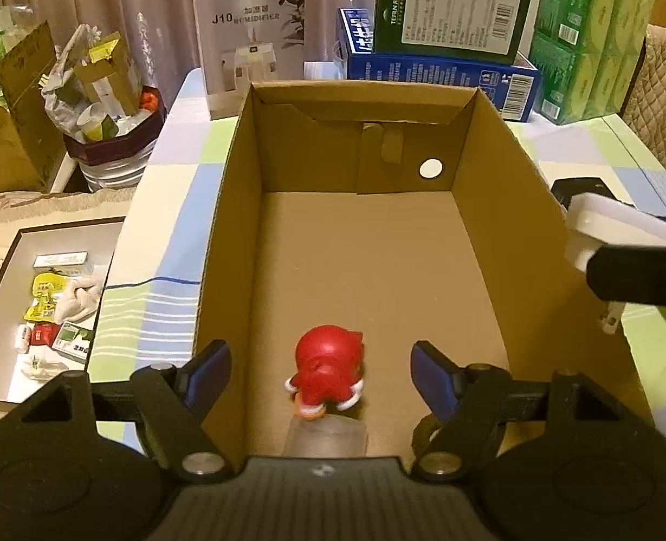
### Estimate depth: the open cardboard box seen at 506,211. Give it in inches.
Around 11.9 inches

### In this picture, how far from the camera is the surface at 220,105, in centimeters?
Around 48.5 centimeters

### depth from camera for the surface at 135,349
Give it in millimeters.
Around 297 millimeters

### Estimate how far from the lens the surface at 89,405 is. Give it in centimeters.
Around 7.2 centimeters

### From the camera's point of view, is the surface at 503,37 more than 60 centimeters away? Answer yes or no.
No

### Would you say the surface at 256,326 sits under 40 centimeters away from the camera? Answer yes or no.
Yes

